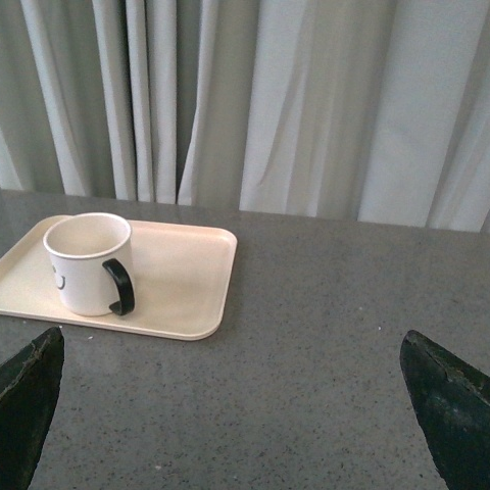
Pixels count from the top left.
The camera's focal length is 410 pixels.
Query: Jaw opening for the mug, in centimeters? Round it.
Result: 8 cm
Query: How long is the mug, measured along its longest visible side, in centimeters? Round it.
Result: 12 cm
